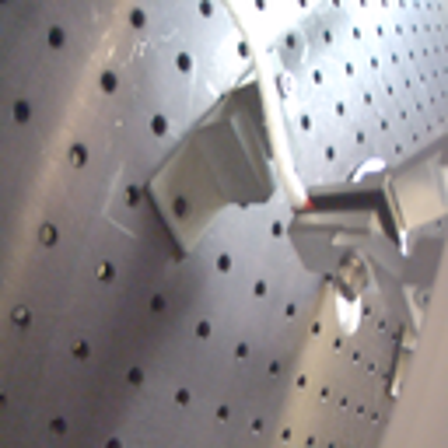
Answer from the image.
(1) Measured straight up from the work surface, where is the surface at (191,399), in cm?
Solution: 0.0
